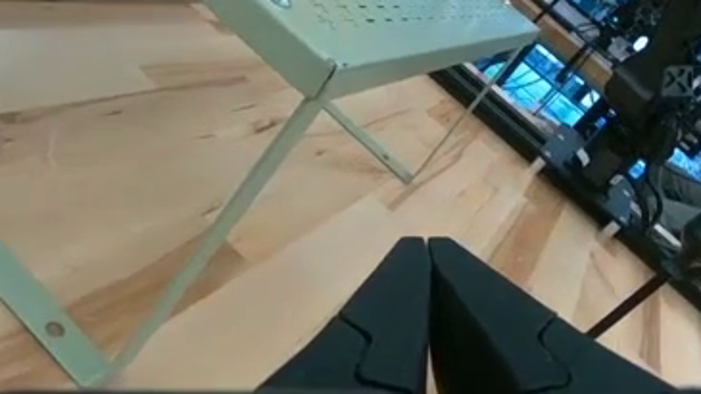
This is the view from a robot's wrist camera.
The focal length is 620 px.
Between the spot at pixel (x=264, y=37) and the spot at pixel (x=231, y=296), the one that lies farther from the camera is the spot at pixel (x=231, y=296).
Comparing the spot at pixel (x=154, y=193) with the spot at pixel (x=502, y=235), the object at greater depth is the spot at pixel (x=502, y=235).
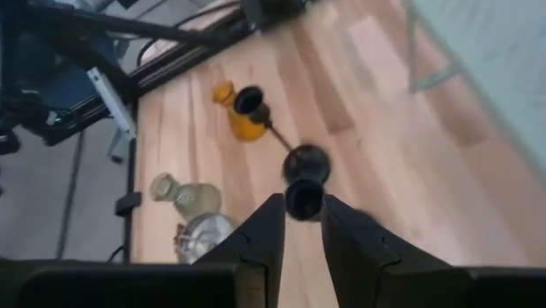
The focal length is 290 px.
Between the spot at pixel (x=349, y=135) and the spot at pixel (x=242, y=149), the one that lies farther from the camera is the spot at pixel (x=242, y=149).
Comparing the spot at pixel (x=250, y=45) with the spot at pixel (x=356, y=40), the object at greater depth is the spot at pixel (x=250, y=45).
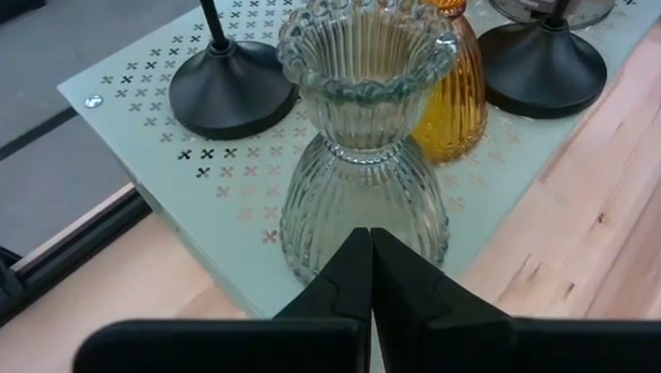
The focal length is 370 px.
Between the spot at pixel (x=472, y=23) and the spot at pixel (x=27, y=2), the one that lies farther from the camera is the spot at pixel (x=27, y=2).
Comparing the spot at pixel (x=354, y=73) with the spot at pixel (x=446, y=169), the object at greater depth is the spot at pixel (x=446, y=169).
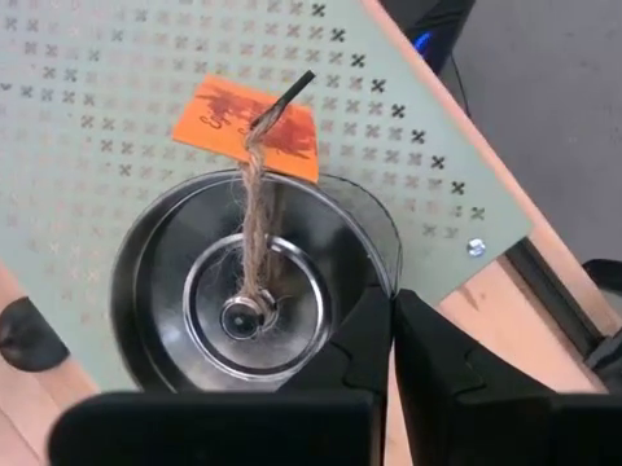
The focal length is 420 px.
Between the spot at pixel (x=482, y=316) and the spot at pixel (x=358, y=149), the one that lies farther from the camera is the spot at pixel (x=482, y=316).
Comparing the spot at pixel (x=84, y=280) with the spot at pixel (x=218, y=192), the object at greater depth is the spot at pixel (x=84, y=280).
